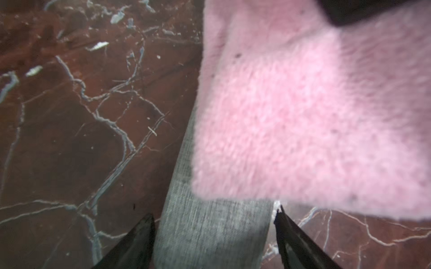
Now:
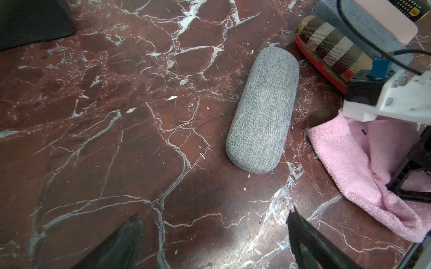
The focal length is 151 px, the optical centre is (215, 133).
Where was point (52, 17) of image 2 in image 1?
out of view
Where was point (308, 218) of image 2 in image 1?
[314, 207]
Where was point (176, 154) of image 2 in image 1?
[112, 132]
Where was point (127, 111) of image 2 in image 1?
[28, 74]
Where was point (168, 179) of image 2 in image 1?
[101, 171]
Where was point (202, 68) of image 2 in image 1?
out of view
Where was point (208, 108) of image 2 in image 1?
[159, 57]
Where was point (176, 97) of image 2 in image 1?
[105, 43]
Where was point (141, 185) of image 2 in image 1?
[61, 183]
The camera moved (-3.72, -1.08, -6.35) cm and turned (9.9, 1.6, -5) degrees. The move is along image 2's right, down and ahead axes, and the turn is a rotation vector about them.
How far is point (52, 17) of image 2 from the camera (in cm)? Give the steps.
Match in image 1: out of view, so can't triangulate
Depth by eye ≈ 17.2 cm
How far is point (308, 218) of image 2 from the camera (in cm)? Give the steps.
Match in image 1: (314, 207)
Lens distortion: small, but non-square pixels can throw off triangulation
Depth by eye ≈ 17.4 cm
